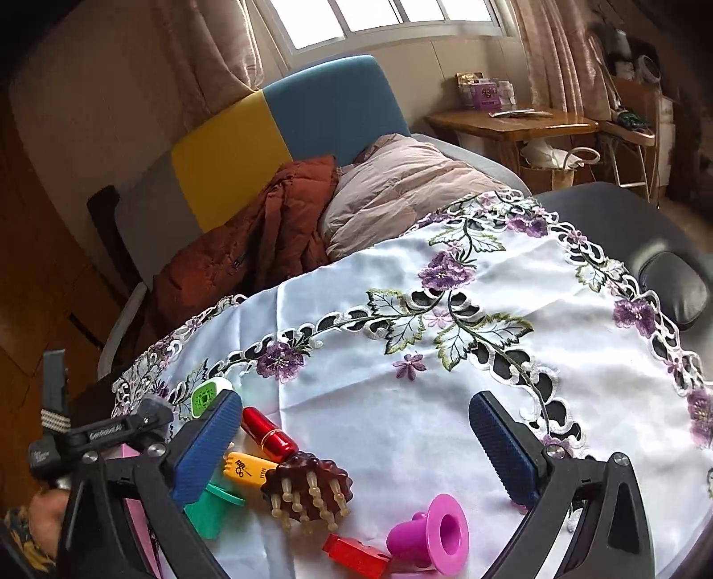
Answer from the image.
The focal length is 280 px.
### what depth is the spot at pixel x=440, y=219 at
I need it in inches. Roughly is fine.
15 in

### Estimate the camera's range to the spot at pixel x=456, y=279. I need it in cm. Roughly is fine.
28 cm

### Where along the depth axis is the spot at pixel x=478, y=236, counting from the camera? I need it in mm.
315 mm

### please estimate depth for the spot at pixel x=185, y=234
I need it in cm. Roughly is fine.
78 cm

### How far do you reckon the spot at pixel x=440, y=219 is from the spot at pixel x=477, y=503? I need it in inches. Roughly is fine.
15 in

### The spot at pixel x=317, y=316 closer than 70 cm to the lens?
yes

